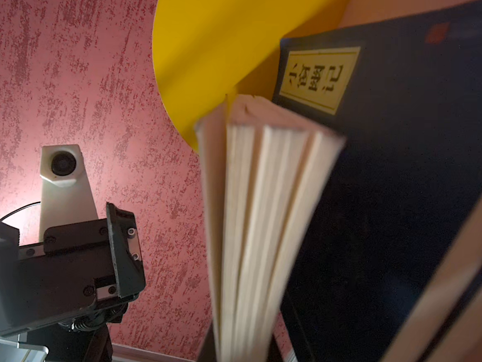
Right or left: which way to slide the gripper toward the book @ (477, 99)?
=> right
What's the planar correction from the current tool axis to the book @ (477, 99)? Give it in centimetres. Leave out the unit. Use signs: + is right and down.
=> +6.1, -7.2
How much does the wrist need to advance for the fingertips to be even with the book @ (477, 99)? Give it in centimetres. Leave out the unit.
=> 0.7
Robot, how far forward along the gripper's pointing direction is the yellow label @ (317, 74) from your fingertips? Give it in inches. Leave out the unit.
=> 4.1
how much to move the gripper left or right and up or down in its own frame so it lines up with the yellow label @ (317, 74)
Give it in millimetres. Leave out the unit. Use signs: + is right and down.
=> +50, -62
